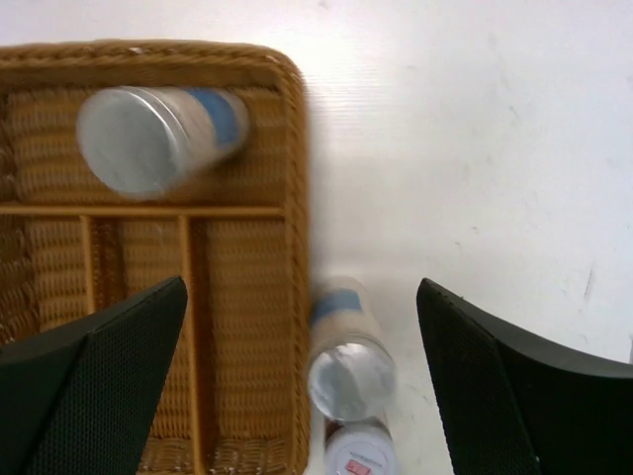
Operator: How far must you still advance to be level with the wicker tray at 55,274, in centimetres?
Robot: 13.5 cm
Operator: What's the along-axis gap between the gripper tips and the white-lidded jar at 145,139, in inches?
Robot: 3.7 in
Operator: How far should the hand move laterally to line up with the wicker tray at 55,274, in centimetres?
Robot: 25.6 cm left
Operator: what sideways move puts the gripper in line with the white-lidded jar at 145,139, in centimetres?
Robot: 8.8 cm left
